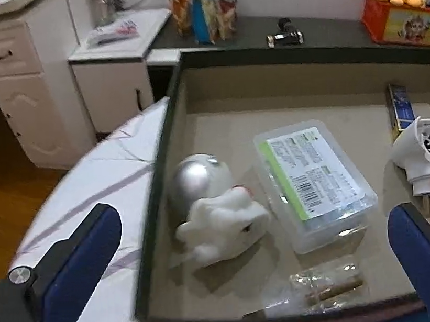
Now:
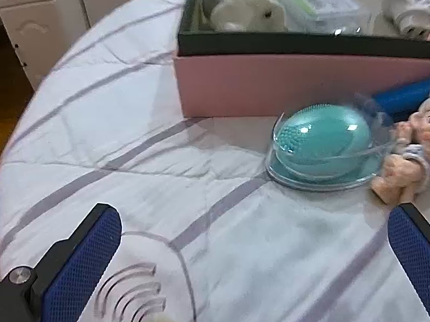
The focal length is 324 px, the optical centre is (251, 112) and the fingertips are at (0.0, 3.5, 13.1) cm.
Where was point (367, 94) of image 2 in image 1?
out of view
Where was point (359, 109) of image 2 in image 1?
out of view
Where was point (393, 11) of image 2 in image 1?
[407, 165]
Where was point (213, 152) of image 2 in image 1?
out of view
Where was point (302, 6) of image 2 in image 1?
[293, 205]
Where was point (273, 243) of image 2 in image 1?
out of view
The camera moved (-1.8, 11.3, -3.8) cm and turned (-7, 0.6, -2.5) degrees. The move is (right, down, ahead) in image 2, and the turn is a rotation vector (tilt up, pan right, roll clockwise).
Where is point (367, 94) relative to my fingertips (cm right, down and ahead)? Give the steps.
In image 1: out of view, so can't triangulate
Depth by eye ≈ 18.8 cm
Right of the camera ≈ 7.1 cm
Down from the camera ≈ -1.1 cm
Offset = (right, down, depth) − fingertips = (7.1, -1.1, 18.8) − (0.0, 3.5, 13.1) = (7.1, -4.6, 5.7) cm
Between the fingers? no
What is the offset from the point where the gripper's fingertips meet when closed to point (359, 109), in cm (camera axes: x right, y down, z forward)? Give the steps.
In image 1: out of view, so can't triangulate
Depth by eye ≈ 17.3 cm
Right of the camera ≈ 6.0 cm
Down from the camera ≈ -0.2 cm
Offset = (right, down, depth) − fingertips = (6.0, -0.2, 17.3) − (0.0, 3.5, 13.1) = (6.0, -3.7, 4.2) cm
Between the fingers? no
